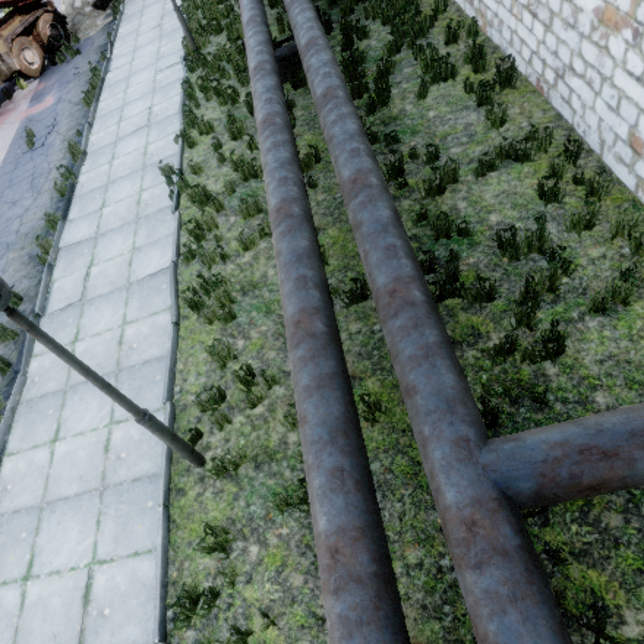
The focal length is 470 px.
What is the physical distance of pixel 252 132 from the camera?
10585mm

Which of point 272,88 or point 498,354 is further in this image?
point 272,88

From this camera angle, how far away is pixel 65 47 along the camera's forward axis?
18.9m

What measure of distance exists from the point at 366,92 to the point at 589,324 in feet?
22.2

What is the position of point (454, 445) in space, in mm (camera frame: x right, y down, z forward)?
(1038, 1003, 3739)

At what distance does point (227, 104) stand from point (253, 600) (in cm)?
1095

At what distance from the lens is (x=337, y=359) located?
15.5ft

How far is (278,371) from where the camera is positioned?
6.34 meters

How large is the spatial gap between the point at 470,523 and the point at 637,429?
1358 millimetres

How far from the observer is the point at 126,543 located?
5.32 metres

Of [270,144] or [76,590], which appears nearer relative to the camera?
[76,590]

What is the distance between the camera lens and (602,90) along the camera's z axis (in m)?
6.67

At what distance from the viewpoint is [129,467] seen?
601cm

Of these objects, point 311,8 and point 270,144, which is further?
point 311,8

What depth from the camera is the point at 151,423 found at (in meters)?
4.82

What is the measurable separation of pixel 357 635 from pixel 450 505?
3.78ft

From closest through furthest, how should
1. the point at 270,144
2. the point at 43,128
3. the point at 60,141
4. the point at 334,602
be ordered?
the point at 334,602 < the point at 270,144 < the point at 60,141 < the point at 43,128

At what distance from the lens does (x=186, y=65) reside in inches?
533

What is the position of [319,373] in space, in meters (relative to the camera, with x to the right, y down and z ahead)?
(-0.04, 0.53, 4.54)

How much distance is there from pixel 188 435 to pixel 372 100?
7.06 metres

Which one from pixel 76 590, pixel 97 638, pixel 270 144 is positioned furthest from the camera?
pixel 270 144

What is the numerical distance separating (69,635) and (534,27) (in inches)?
415

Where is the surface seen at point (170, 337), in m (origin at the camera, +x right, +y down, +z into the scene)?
(-2.39, 0.27, 7.17)
